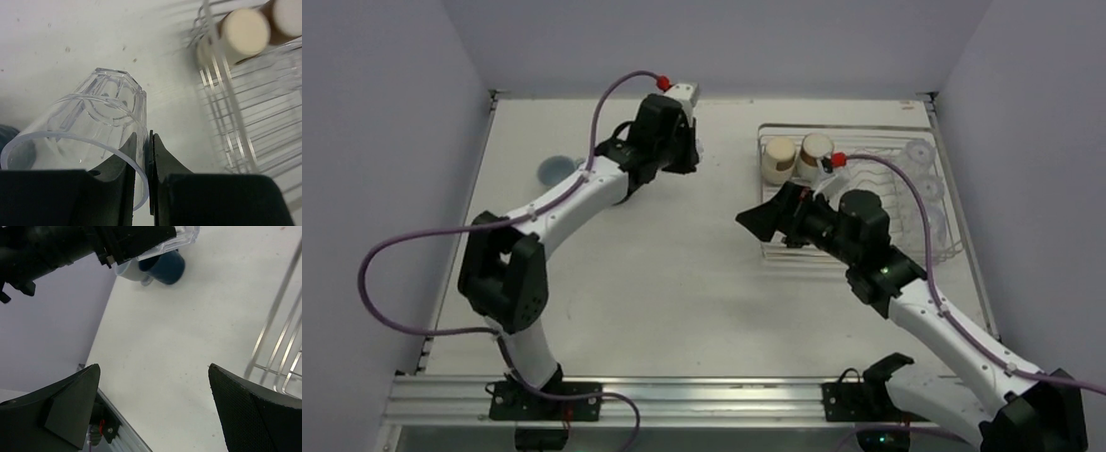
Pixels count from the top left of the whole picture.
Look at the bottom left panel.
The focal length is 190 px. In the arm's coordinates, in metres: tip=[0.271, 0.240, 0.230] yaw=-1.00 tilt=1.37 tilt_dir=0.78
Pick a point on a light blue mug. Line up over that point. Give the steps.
Light blue mug: at (127, 272)
Going straight down, the gripper lands at: (254, 390)
Error right in the image ≈ -0.227 m
Error up in the image ≈ 0.329 m
Image right, in the arm's axes = (cos(yaw), sin(yaw)) = (cos(-1.00), sin(-1.00)) = (0.540, -0.841)
Image up, in the arm's axes = (-sin(yaw), cos(yaw)) = (0.841, 0.540)
Move = error right × image right + error up × image up = -0.227 × (0.540, -0.841) + 0.329 × (0.841, 0.540) = (0.154, 0.369) m
New position = tip + move = (0.271, 0.240) + (0.154, 0.369) = (0.425, 0.609) m
Length of the move = √(0.154² + 0.369²) = 0.400 m
Lined up before the move (within 0.02 m)? 0.400 ≥ 0.02, so no
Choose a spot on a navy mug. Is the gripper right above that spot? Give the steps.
Navy mug: at (165, 266)
Going straight down, the gripper lands at: (254, 390)
Error right in the image ≈ -0.113 m
Error up in the image ≈ 0.284 m
Image right, in the arm's axes = (cos(yaw), sin(yaw)) = (cos(-1.00), sin(-1.00)) = (0.540, -0.841)
Image up, in the arm's axes = (-sin(yaw), cos(yaw)) = (0.841, 0.540)
Move = error right × image right + error up × image up = -0.113 × (0.540, -0.841) + 0.284 × (0.841, 0.540) = (0.178, 0.248) m
New position = tip + move = (0.271, 0.240) + (0.178, 0.248) = (0.449, 0.488) m
Length of the move = √(0.178² + 0.248²) = 0.305 m
Lined up (within 0.02 m)? 0.305 ≥ 0.02, so no
